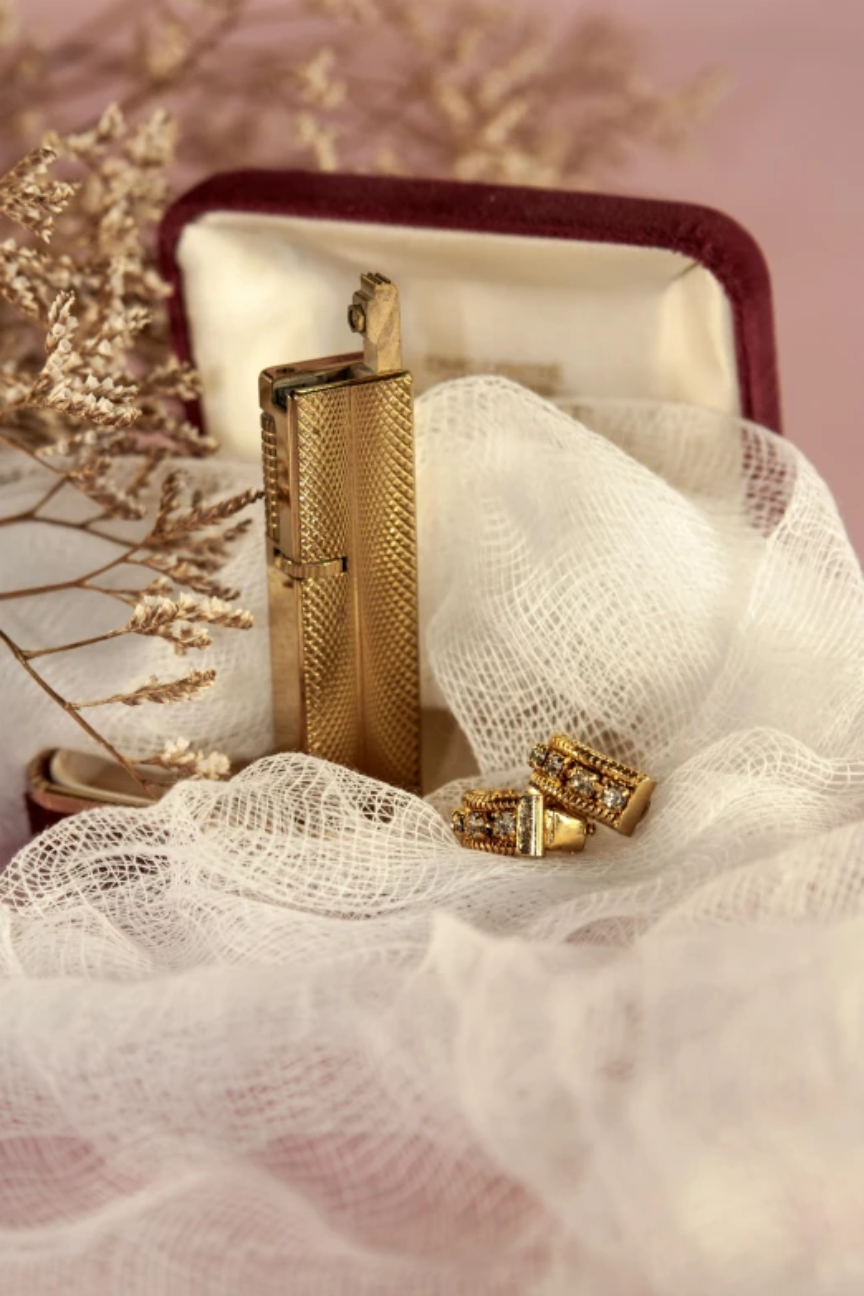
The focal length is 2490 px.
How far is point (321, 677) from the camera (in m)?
0.369
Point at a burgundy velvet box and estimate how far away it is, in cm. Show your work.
Location: (467, 297)
Opposite edges: (176, 290), (765, 297)
Apparent span = √((765 − 176)² + (297 − 290)²) = 589 px
Physical span ≈ 9.7 cm
Depth = focal length × physical span / apparent span = 2490 × 9.7 / 589 = 41.0 cm
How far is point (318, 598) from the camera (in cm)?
36.4
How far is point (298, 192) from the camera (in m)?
0.408
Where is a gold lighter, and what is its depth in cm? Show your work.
Location: (345, 552)
Opposite edges: (350, 765), (364, 278)
Apparent span = √((364 − 350)² + (765 − 278)²) = 487 px
Physical span ≈ 7.1 cm
Depth = focal length × physical span / apparent span = 2490 × 7.1 / 487 = 36.3 cm
